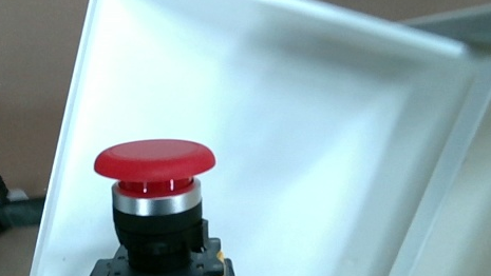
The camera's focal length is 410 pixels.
Judging from the image, the red button @ 155,161 is about 37 mm long.
From the viewpoint of this photo, the red button @ 155,161 is 128 mm away.
The tray @ 294,87 sits 233 mm from the camera.
